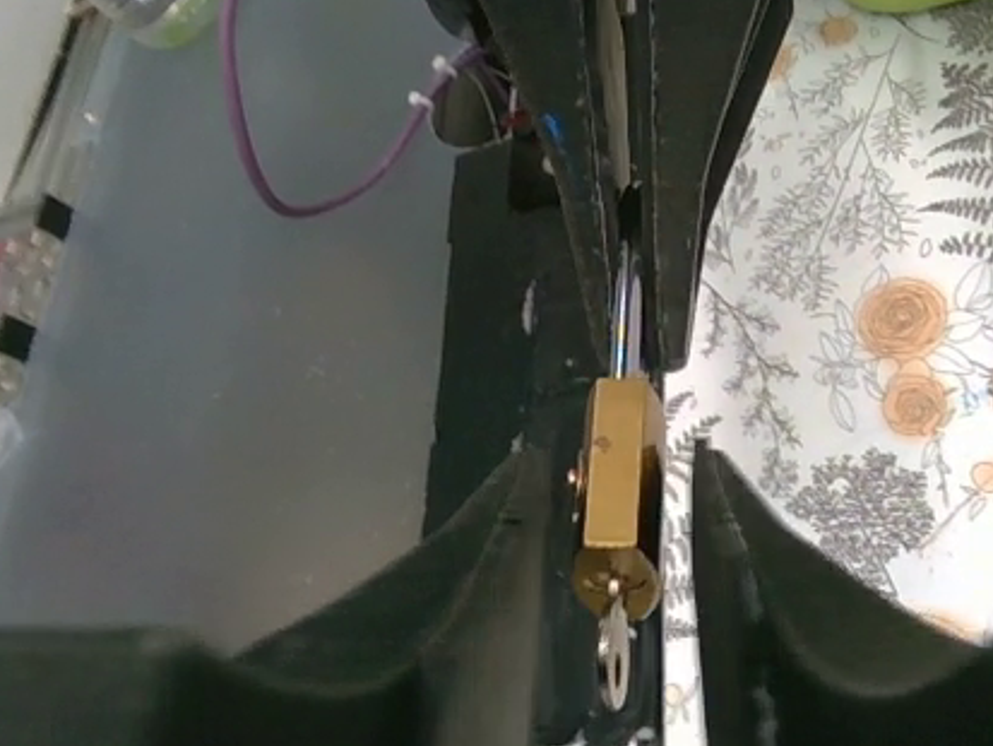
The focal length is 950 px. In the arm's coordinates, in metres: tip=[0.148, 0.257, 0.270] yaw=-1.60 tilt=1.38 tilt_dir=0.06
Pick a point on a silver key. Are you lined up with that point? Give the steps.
Silver key: pixel (614, 643)
Spot straight below the gripper: (619, 471)
Error right in the image ≈ 0.003 m
Error up in the image ≈ -0.028 m
Image right, in the arm's axes = (cos(yaw), sin(yaw)) = (cos(-1.60), sin(-1.60)) = (-0.029, -1.000)
Image up, in the arm's axes = (-sin(yaw), cos(yaw)) = (1.000, -0.029)
Move = error right × image right + error up × image up = 0.003 × (-0.029, -1.000) + (-0.028) × (1.000, -0.029) = (-0.028, -0.002) m
Goal = tip + move = (0.148, 0.257) + (-0.028, -0.002) = (0.120, 0.255) m
Length of the move = √((-0.028)² + (-0.002)²) = 0.028 m
Lined up (within 0.02 m)? 0.028 ≥ 0.02, so no
